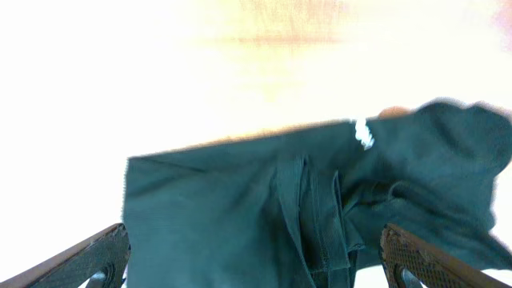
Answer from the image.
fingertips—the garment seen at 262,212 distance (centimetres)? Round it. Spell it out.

Sixteen centimetres.

